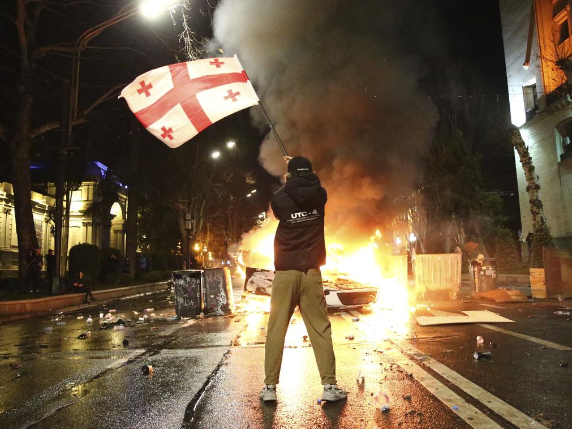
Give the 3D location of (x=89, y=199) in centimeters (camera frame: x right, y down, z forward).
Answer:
(-1774, -136, 4032)

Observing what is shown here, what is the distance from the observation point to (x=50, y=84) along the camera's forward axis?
18163 mm

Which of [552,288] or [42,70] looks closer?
[552,288]

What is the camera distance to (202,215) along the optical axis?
3288 centimetres

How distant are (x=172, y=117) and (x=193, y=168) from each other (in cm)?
2236

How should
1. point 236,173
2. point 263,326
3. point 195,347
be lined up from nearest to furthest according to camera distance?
point 195,347, point 263,326, point 236,173

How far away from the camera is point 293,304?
3527 mm

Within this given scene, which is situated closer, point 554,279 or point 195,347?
point 195,347

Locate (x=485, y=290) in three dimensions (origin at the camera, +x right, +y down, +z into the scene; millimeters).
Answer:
(5533, 2098, 12054)

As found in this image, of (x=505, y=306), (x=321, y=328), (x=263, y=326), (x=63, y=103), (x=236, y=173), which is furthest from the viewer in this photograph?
(x=236, y=173)

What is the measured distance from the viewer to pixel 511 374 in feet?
12.5

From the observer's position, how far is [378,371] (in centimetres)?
415

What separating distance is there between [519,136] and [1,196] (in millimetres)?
28828

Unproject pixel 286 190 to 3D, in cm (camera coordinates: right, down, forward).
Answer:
(0, -20, 365)

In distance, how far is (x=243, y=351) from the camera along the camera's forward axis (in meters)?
5.45

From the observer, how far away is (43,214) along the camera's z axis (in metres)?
34.2

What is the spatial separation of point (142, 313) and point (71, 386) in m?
6.87

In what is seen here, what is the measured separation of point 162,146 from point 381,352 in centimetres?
2247

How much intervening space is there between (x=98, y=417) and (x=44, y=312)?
1054 cm

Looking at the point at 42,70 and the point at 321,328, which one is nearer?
the point at 321,328

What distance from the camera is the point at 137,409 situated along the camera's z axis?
331cm

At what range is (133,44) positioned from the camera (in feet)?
58.5

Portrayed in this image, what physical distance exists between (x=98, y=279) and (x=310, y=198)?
18924mm
